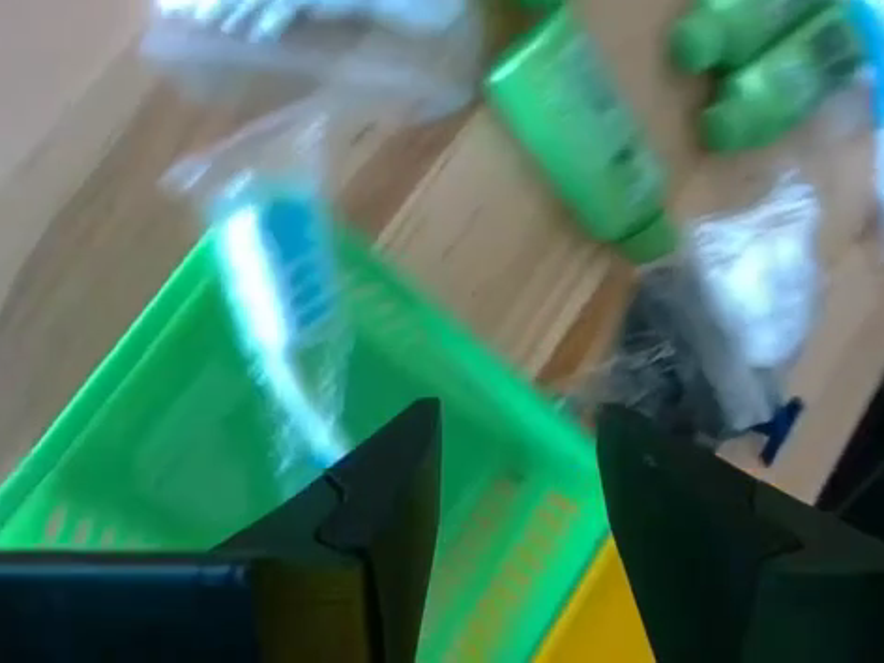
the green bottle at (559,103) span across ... 3.6 cm
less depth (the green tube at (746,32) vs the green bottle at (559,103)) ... the green bottle
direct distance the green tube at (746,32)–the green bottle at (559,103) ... 10.0 cm
